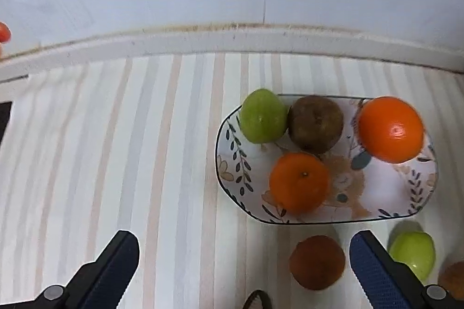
Since the green apple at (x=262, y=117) won't move, the patterned plate at (x=370, y=188) must go to the left in the image to meet it.
Sliding the green apple over to the patterned plate at (x=370, y=188) would move it in the image in this vertical direction: down.
